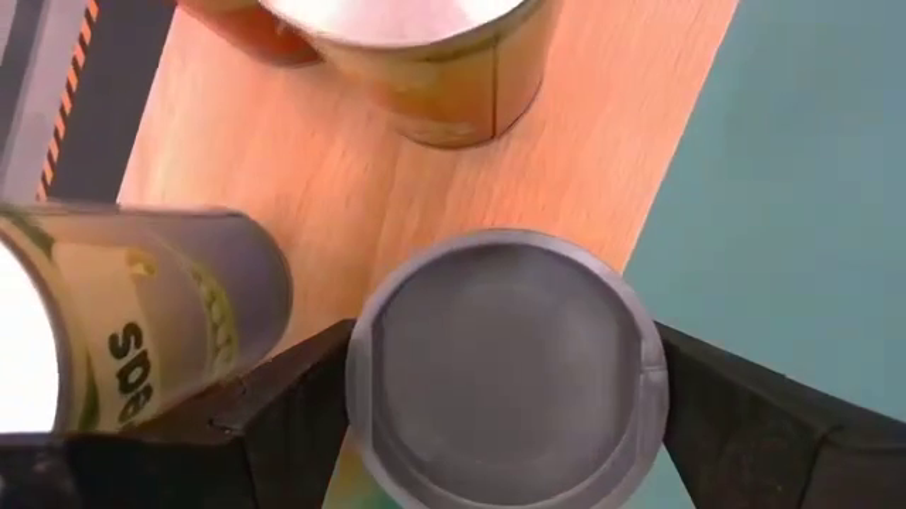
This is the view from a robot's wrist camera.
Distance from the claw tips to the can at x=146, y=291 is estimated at 8.3 centimeters.
